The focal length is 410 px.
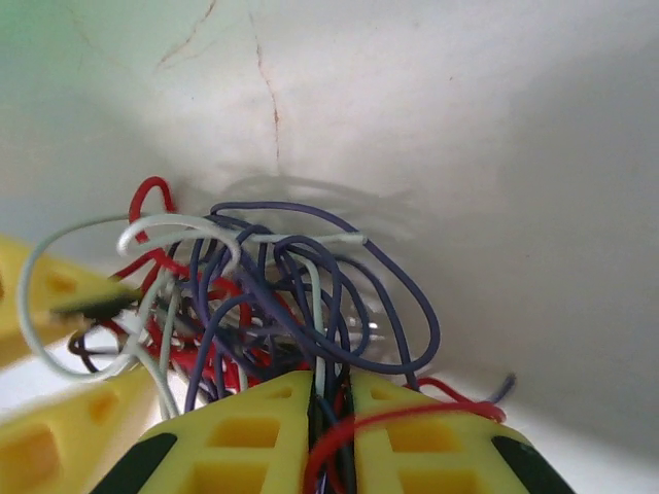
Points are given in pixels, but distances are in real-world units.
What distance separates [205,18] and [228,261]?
0.066 meters

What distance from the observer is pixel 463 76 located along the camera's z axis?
0.263 ft

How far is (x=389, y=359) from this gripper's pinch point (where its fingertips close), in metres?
0.019

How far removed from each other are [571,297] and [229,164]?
9.2 centimetres

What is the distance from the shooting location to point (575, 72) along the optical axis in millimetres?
71

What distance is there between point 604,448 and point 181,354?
10.6 centimetres

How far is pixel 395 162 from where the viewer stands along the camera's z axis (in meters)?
0.092

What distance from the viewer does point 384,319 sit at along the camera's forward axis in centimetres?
10.3

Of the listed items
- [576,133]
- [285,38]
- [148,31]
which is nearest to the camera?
[576,133]

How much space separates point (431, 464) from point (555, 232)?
50 millimetres

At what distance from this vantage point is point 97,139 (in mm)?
143

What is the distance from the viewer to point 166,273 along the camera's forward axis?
0.384 ft

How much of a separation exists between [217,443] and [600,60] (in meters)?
0.092

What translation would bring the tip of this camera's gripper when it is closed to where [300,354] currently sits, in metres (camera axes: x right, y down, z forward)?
(-0.008, -0.006, 0.011)

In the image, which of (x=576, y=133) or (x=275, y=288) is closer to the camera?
(x=576, y=133)

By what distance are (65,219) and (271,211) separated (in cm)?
10.9

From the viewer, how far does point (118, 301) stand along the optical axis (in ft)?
0.305

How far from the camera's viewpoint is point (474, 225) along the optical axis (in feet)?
0.285

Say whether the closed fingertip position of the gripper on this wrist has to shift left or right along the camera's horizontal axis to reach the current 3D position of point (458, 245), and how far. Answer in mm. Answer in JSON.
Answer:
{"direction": "right", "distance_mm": 28}

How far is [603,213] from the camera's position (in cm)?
7.4

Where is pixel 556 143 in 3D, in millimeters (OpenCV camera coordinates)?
(43, -19, 75)

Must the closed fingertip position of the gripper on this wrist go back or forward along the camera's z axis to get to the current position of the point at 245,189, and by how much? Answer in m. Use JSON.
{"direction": "forward", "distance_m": 0.021}

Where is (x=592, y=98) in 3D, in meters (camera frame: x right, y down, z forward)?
(0.047, -0.026, 0.071)

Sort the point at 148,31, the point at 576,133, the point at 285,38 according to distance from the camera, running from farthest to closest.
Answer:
the point at 148,31, the point at 285,38, the point at 576,133

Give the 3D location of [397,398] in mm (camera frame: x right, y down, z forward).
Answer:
(13, 29, 77)

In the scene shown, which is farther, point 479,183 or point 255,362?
point 255,362
